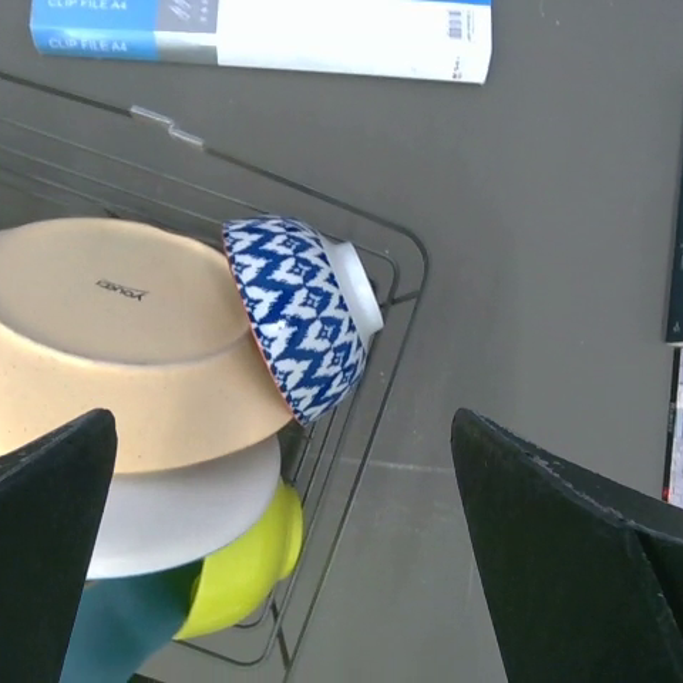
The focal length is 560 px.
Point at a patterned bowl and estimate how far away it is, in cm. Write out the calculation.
Position in the image: (305, 290)
Edges: (272, 217), (348, 393)
Span in pixels = sqrt((348 - 272)^2 + (393 - 217)^2) = 192 px
True span ≈ 9.3 cm
Distance = focal length * true span / span in pixels = 560 * 9.3 / 192 = 27.1 cm
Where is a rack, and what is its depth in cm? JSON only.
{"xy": [14, 150], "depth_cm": 38.6}
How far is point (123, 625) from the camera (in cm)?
23.1
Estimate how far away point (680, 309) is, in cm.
37.6
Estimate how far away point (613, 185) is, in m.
0.393
